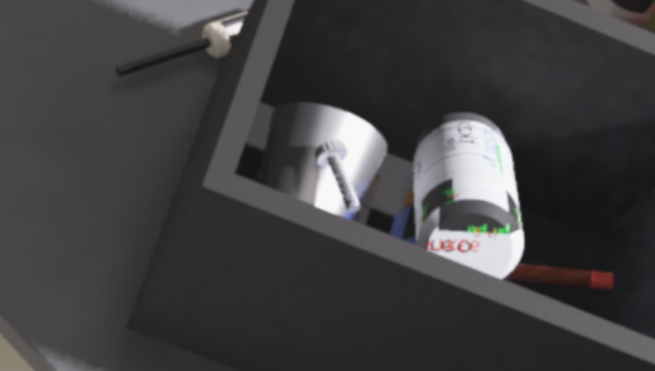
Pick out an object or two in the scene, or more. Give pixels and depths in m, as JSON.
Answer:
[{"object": "bolt", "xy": [333, 160], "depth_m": 0.992}, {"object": "jar", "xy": [466, 194], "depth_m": 0.971}]

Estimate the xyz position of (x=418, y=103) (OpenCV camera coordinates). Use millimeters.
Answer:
(59, -53, 1112)

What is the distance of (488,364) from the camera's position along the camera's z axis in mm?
973

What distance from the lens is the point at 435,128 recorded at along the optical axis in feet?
3.46

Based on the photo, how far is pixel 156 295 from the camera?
1.02m

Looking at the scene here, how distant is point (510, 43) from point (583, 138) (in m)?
0.10

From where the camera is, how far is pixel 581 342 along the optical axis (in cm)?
91.8

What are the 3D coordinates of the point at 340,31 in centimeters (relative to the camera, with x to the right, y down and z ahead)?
(0.8, -9.5, 106.5)

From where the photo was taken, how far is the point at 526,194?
3.847 feet

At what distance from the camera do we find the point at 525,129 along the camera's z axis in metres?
1.10

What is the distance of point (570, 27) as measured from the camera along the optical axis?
39.31 inches

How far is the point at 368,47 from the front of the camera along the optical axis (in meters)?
1.07

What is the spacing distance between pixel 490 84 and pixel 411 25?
0.223 feet
